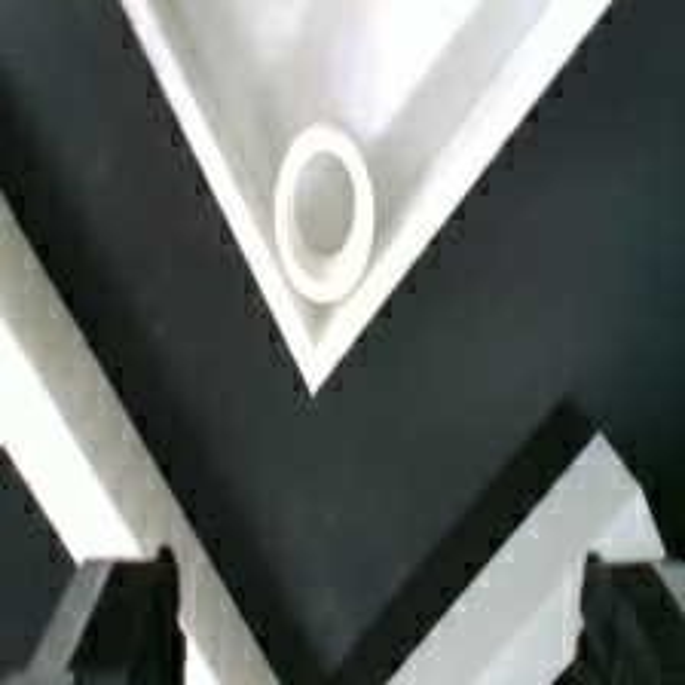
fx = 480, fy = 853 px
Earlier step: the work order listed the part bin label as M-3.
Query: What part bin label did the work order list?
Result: The work order listed the part bin label as M-3.
Query: What depth does the camera see the point located at <307, 331> at? Answer in centimetres. Number only.
Result: 16.6
Query: is the surface at <19, 181> more distant from the lens than the surface at <570, 35>
Result: Yep.
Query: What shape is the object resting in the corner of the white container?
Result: Ring
Query: Tell me the distance between the camera and the surface at <240, 579>. Answer in centimetres. Number only.
Result: 20.9
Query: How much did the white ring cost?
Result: I can't tell the ring's price from the photo.
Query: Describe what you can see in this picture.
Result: A white ring sits in the corner of a white tray-like object on a dark surface, with white bar-shaped pieces and two dark gripper fingers nearer the bottom.
